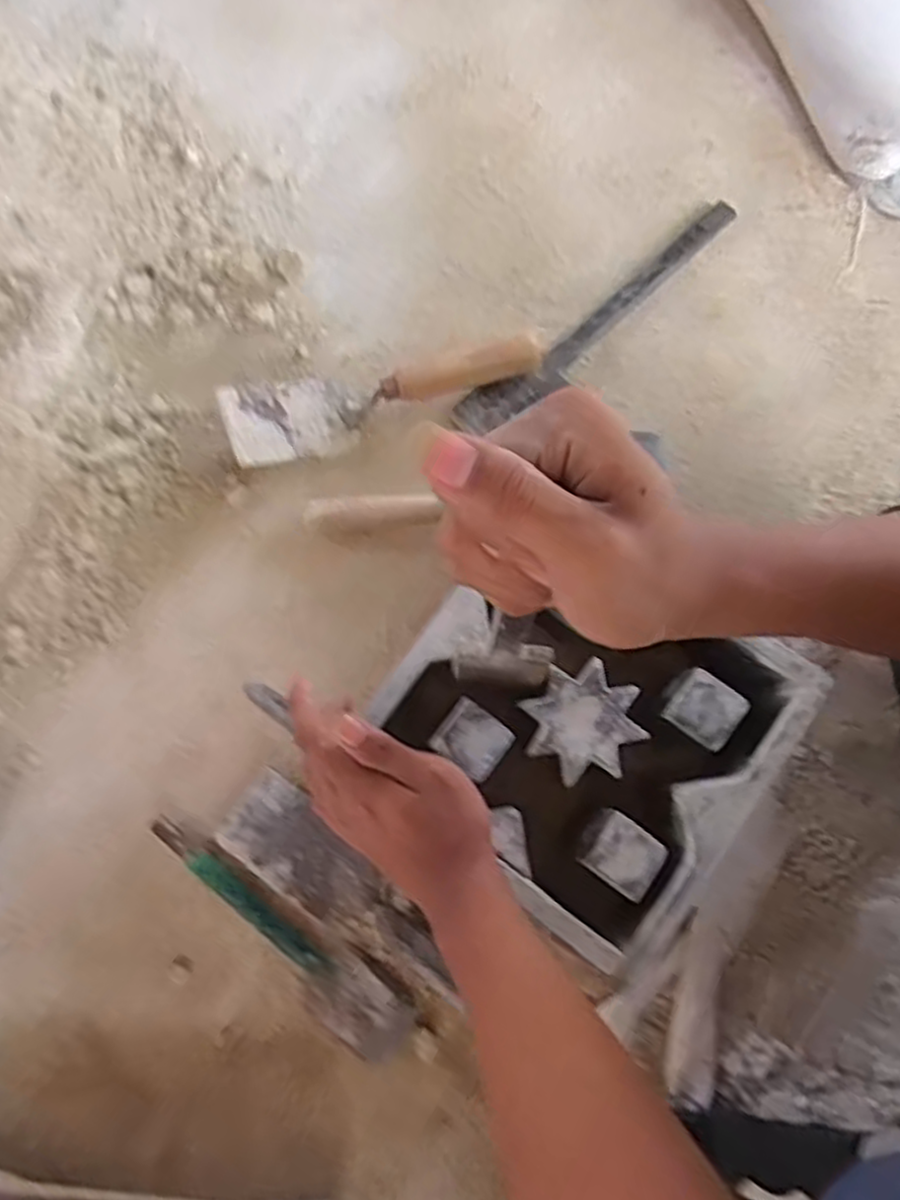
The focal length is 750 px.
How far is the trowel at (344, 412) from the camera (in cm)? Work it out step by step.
Endpoints: (220, 418), (541, 361)
Physical size ~ 27.3 cm
Size in pixels = sqrt((541 - 220)**2 + (418 - 361)**2) = 326 px
Distance = focal length * physical size / size in pixels = 750 * 27.3 / 326 = 62.8 cm
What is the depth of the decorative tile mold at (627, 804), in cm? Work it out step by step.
Endpoints: (434, 615), (737, 835)
Physical size ~ 24.0 cm
Size in pixels = sqrt((737 - 434)**2 + (835 - 615)**2) = 374 px
Distance = focal length * physical size / size in pixels = 750 * 24.0 / 374 = 48.1 cm
